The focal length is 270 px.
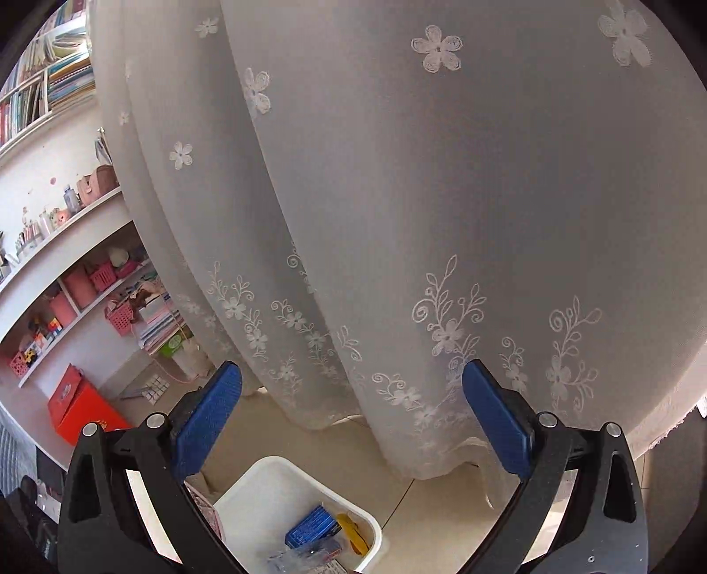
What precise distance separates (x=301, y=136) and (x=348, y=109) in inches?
1.38

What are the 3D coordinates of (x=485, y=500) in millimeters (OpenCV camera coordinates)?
(272, 441, 387)

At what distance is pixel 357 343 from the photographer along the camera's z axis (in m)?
0.24

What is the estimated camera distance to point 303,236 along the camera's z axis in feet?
0.67

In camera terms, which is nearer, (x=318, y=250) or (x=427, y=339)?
(x=318, y=250)

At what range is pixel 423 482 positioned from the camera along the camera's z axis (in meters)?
0.47

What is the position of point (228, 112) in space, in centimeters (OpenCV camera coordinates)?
(-15.6, -21.7, 25.8)

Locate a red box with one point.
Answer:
[82, 411]

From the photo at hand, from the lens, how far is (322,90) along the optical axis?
136 mm

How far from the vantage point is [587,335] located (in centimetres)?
13.5

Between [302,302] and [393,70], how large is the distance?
1.156 ft

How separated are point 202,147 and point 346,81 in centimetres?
24.3

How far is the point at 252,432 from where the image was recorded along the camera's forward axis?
66.8 centimetres

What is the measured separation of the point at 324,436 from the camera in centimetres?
62.3

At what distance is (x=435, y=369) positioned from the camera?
0.27 metres

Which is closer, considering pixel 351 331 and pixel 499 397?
pixel 499 397

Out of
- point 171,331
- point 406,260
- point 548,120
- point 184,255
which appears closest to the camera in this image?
point 548,120

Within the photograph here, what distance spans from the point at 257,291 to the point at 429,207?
30.1cm

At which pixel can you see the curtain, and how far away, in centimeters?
(398, 221), 18.8 centimeters
